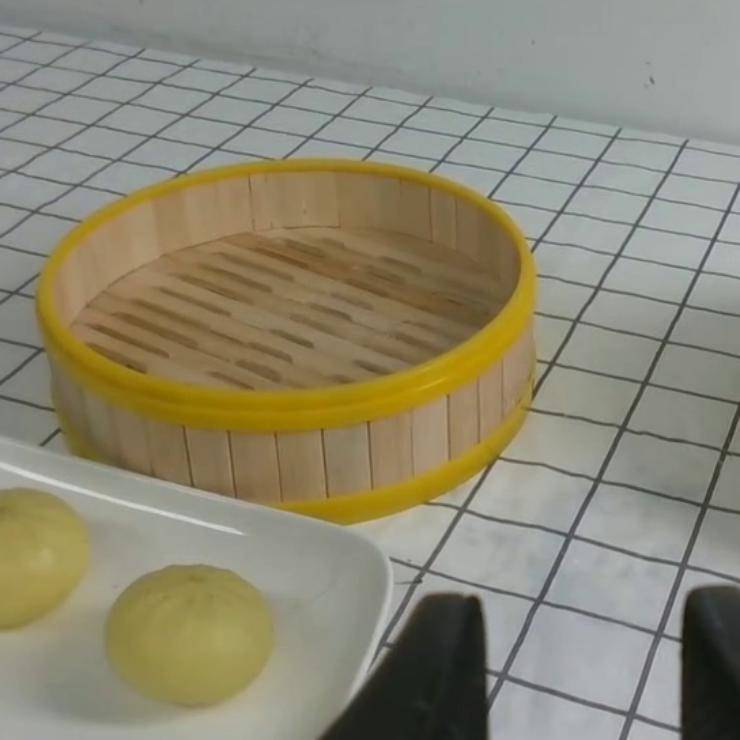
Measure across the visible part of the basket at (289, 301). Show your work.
True size ≈ 20.4 cm
Edge pixels: (44, 341), (532, 341)
Apparent size = 532 − 44 = 488 px
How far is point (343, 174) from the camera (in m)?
0.655
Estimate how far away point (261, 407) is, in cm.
47.5
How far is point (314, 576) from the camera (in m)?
0.468
